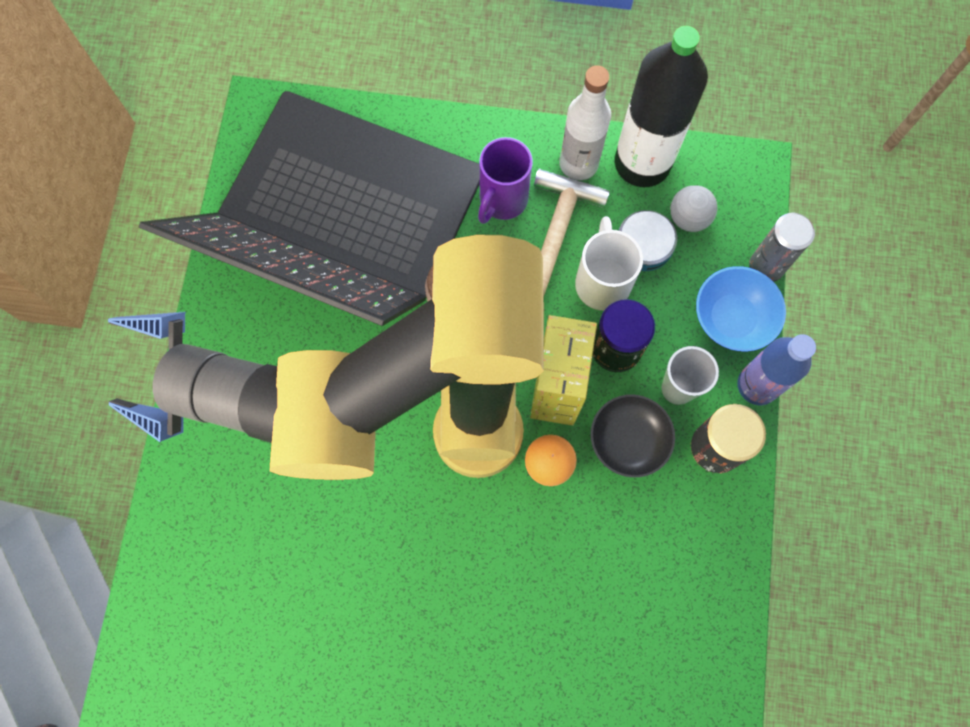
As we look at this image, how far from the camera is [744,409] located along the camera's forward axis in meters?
1.191

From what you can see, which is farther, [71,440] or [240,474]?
[71,440]

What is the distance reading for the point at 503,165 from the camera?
1.364 m

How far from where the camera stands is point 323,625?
4.014ft

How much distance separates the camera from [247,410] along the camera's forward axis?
0.844 metres

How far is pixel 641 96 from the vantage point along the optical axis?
1.197m

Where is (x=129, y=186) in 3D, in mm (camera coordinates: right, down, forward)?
(-912, -455, 2374)

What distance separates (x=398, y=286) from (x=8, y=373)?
1.381 metres

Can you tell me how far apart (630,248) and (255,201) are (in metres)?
0.557

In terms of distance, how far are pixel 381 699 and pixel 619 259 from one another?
688mm

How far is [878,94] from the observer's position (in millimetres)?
2452

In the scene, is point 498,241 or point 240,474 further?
point 240,474

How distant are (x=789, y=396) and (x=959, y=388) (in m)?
0.415

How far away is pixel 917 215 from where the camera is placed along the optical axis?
235.9 centimetres

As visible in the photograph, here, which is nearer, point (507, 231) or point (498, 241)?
point (498, 241)

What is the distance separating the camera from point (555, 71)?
2468 mm

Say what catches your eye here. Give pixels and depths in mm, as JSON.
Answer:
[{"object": "can", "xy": [651, 237], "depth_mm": 1336}, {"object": "bottle", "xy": [661, 110], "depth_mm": 1189}]

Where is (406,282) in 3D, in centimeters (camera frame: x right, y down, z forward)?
(-11.3, -11.8, 134.1)
